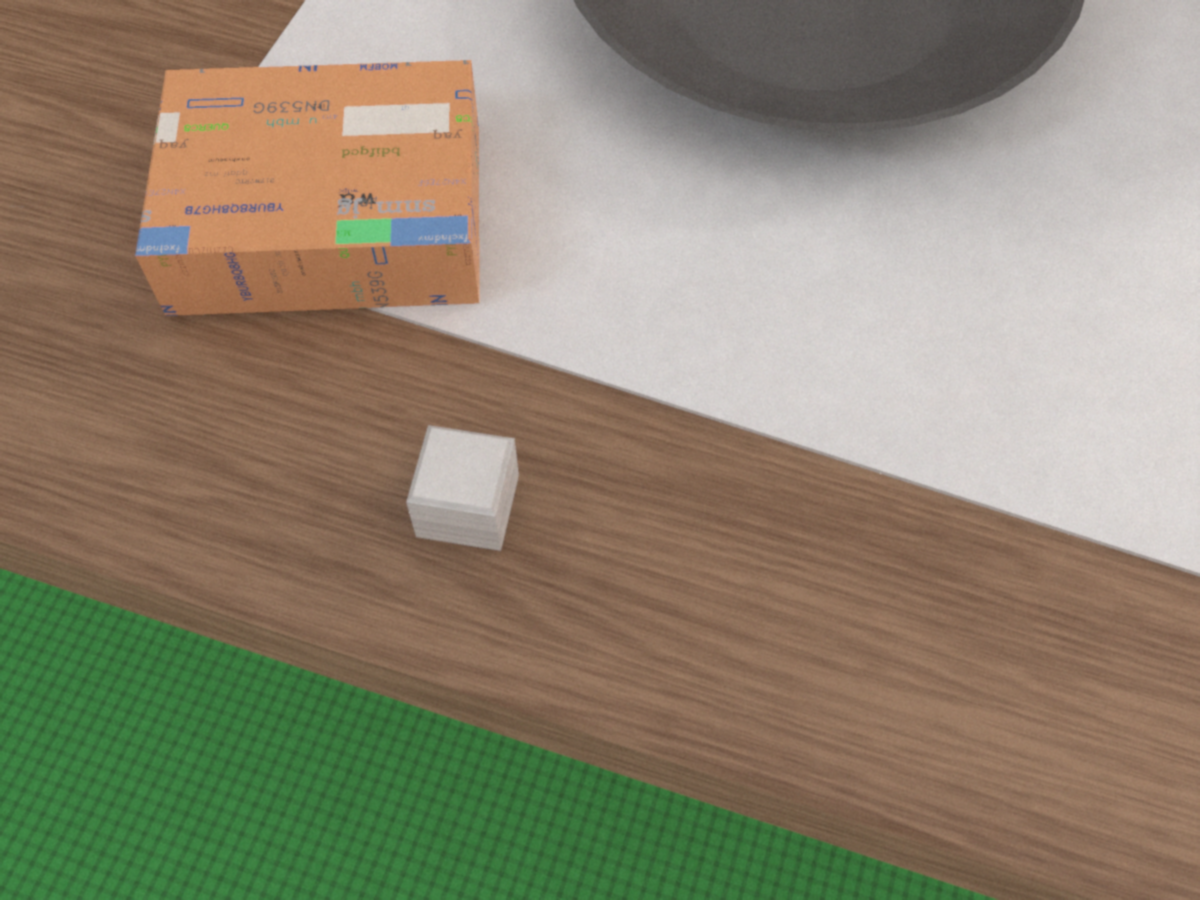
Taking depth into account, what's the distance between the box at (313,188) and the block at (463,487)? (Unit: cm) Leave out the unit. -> 9.6
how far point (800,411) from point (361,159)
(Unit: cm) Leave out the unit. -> 13.5
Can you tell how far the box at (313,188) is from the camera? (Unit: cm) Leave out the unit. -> 33.6
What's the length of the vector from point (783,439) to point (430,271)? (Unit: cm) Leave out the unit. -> 10.3
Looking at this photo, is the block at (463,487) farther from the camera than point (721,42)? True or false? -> False
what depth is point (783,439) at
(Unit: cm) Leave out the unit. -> 33.1
